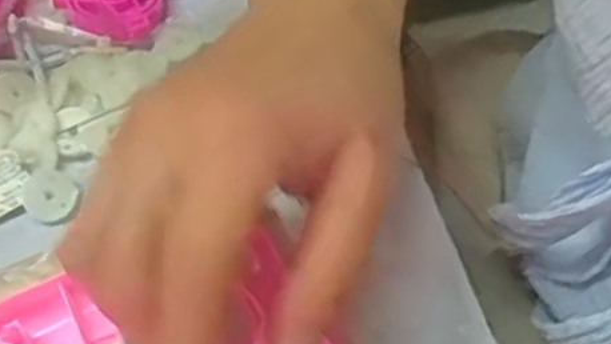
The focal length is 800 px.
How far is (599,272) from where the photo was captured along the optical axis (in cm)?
30.0

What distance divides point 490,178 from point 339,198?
8.30 inches

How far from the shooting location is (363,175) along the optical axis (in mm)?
224

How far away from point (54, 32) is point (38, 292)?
6.34 inches

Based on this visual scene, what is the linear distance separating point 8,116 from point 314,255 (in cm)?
20.8

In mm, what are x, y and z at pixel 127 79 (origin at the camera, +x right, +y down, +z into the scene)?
(-86, -45, 376)

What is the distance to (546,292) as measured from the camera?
328mm

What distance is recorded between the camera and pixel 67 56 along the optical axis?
39.1 cm

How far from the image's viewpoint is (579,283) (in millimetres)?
312

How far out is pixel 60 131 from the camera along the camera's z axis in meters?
0.358

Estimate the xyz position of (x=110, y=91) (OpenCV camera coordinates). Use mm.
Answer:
(-93, -39, 373)

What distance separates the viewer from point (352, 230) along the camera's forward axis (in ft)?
0.732

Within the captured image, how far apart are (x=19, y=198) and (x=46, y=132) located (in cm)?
3.4

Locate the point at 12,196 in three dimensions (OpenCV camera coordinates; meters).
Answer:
(-0.128, 0.011, 0.342)

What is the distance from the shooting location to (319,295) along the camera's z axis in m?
0.221

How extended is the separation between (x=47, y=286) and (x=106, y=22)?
6.19 inches

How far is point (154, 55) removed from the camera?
384 mm
